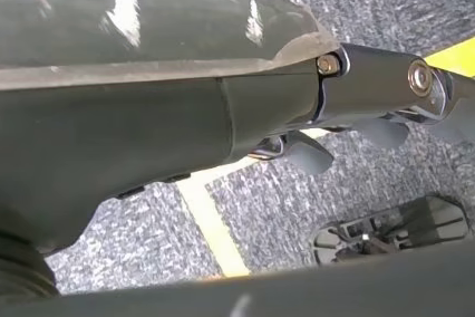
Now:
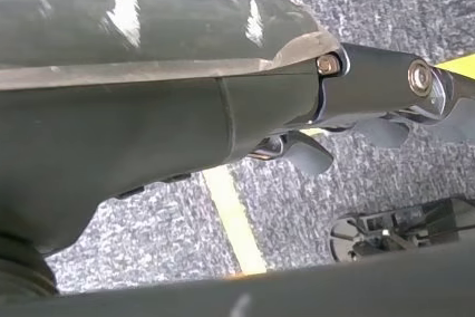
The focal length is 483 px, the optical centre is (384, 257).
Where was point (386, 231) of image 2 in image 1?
[366, 236]
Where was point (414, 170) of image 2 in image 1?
[387, 173]
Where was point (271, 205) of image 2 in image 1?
[254, 223]
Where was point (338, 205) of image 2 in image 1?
[318, 216]
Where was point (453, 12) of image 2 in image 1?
[406, 17]
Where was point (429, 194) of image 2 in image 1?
[405, 195]
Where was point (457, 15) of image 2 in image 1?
[410, 19]
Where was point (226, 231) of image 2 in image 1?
[213, 253]
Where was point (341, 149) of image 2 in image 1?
hidden
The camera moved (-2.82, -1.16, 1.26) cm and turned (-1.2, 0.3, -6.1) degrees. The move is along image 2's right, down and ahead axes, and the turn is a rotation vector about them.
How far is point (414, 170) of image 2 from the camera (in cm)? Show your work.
Same point in image 1: (387, 173)
Lens distortion: small
Corrected for the turn = (387, 173) rotated by (1.2, -0.3, 6.1) degrees = (394, 163)
Parallax in x = 394 - 414 = -20 px
Pixels from centre = 394 - 384 = 10 px
Depth = (focal length * move right - pixels from centre * move ahead) / parallax = (483 * (-2.82) - 10 * 1.26) / (-20) = (-1362.06 - 12.6) / (-20) = -1374.66 / (-20) = 68.7 cm
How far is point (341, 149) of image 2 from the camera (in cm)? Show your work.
Same point in image 1: hidden, so can't triangulate
Depth by eye ≈ 69.3 cm
